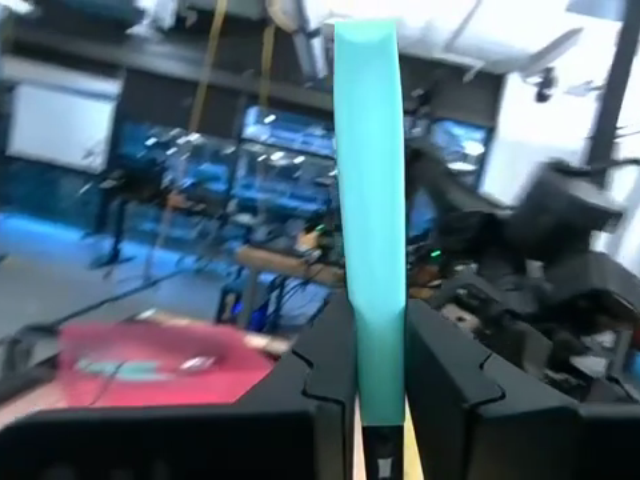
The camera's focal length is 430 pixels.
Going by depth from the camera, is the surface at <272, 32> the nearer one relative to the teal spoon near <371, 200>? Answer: no
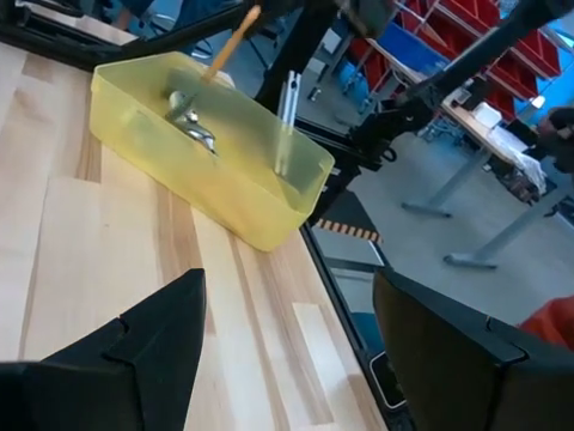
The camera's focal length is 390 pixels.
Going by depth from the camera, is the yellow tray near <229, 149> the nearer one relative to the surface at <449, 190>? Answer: yes
